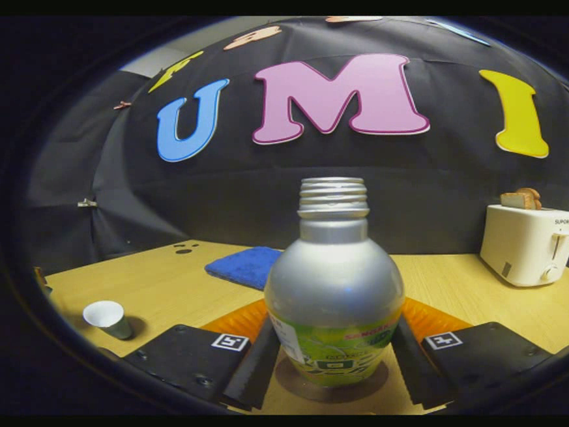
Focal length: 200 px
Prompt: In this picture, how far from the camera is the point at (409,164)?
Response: About 11.9 in.

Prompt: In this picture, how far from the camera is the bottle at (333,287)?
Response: About 2.8 in.

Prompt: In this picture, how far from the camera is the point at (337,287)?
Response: About 2.8 in.

